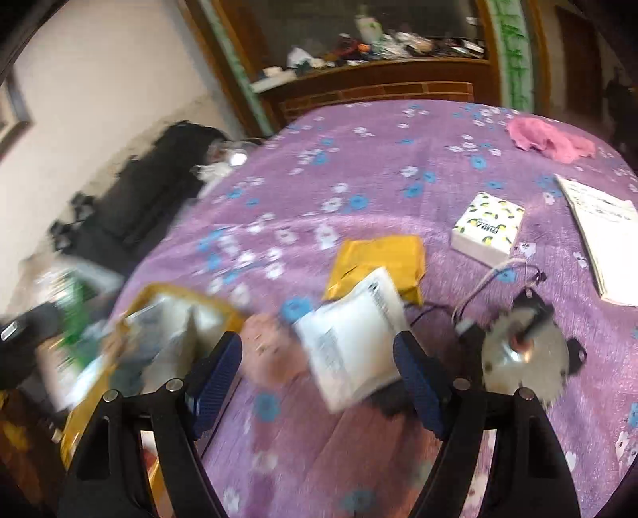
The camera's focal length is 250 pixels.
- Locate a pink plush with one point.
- (271, 351)
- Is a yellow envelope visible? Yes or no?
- yes
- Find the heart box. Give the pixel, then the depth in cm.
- I don't see any heart box in this image.
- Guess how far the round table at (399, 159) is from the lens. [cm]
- Its depth is about 30.8 centimeters.
